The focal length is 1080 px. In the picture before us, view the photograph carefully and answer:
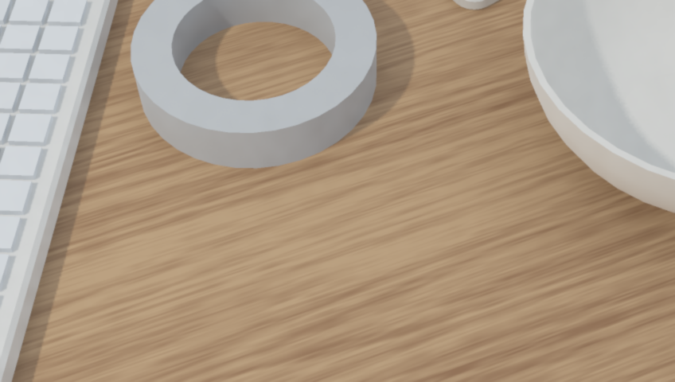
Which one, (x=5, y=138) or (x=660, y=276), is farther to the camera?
(x=5, y=138)

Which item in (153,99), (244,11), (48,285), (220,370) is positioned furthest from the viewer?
(244,11)

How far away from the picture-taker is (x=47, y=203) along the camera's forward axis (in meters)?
0.46

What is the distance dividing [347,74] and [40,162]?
140 millimetres

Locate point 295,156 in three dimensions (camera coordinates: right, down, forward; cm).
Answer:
(-1.9, -1.5, 48.2)

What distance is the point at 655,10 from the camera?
511mm

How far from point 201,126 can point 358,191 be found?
7.4cm

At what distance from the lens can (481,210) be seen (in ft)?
1.52

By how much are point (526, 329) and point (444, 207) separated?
6.8cm

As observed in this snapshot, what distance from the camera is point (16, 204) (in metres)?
0.45

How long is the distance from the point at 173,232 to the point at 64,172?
5.7 centimetres

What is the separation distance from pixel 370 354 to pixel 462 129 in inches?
4.89

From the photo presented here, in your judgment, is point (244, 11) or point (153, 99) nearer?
point (153, 99)

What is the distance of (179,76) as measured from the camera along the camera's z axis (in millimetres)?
486

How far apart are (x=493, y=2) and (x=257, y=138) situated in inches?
6.03

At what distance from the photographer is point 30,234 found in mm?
446

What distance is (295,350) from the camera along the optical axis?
425mm

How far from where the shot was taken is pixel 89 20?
52.5 centimetres

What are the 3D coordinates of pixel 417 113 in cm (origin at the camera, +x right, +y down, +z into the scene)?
(3.7, -3.6, 50.0)

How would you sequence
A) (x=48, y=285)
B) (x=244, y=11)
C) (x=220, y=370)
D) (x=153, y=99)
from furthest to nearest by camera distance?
(x=244, y=11) > (x=153, y=99) > (x=48, y=285) > (x=220, y=370)

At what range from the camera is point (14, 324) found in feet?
1.38

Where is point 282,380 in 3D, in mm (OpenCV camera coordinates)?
(-21, 73, 417)
